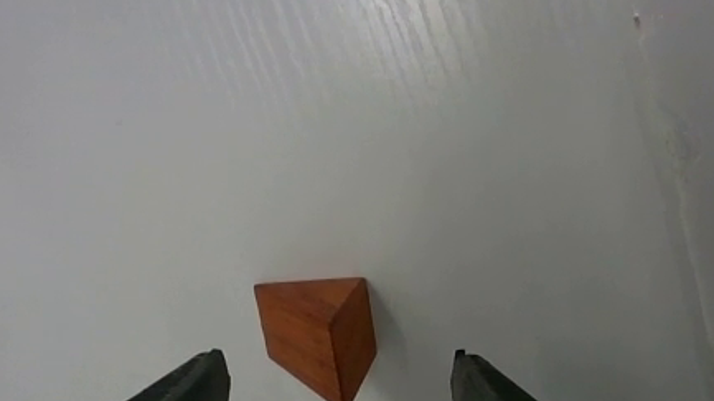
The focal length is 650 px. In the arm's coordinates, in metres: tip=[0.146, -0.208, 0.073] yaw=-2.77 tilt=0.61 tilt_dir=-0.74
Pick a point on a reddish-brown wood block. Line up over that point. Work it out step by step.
Reddish-brown wood block: at (317, 322)
Going straight down, the gripper lands at: (408, 278)
Error right in the image ≈ -0.020 m
Error up in the image ≈ -0.004 m
Image right, in the arm's axes = (cos(yaw), sin(yaw)) = (cos(-2.77), sin(-2.77)) = (-0.932, -0.363)
Image up, in the arm's axes = (-sin(yaw), cos(yaw)) = (0.363, -0.932)
Move = error right × image right + error up × image up = -0.020 × (-0.932, -0.363) + (-0.004) × (0.363, -0.932) = (0.017, 0.011) m
Goal = tip + move = (0.146, -0.208) + (0.017, 0.011) = (0.163, -0.197) m
Distance to move = √(0.017² + 0.011²) = 0.02025 m
Already lined up (within 0.02 m)? 0.02025 ≥ 0.02, so no
